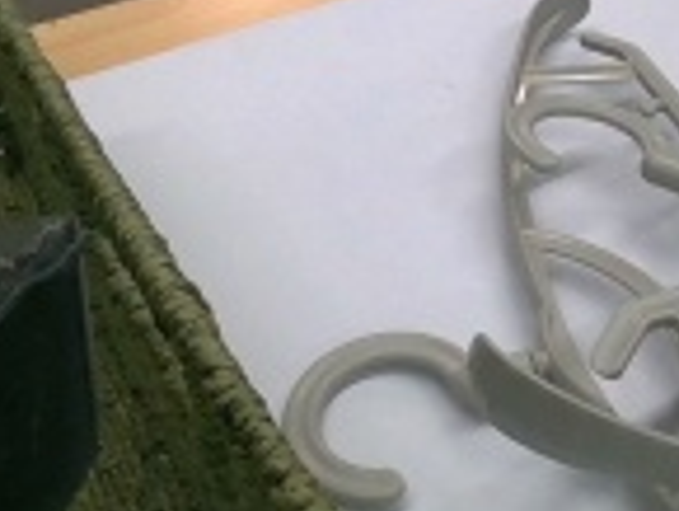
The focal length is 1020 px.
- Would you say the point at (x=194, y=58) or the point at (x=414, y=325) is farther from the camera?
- the point at (x=194, y=58)
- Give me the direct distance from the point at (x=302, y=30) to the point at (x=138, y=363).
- roughly 24.9 centimetres
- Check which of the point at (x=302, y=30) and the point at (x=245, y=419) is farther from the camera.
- the point at (x=302, y=30)
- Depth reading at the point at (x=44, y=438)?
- roughly 8.8 centimetres
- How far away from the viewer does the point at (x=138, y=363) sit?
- roughly 28.6 centimetres
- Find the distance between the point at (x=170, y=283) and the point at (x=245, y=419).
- roughly 3.7 centimetres
